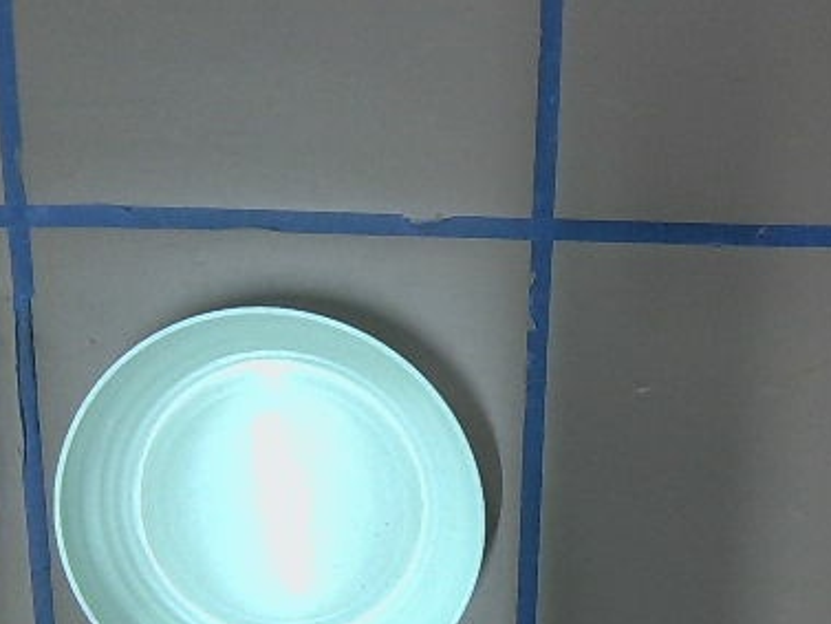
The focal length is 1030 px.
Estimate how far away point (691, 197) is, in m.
0.465
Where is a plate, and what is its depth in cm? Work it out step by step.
Pixel: (267, 477)
Edges: (61, 463), (481, 555)
Size in the image = √((481 - 61)² + (555 - 463)²) = 430 px
Actual size ≈ 19.6 cm
Distance from the camera = focal length × actual size / size in the image = 1030 × 19.6 / 430 = 46.9 cm
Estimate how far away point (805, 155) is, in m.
0.461
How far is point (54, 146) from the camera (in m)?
0.460
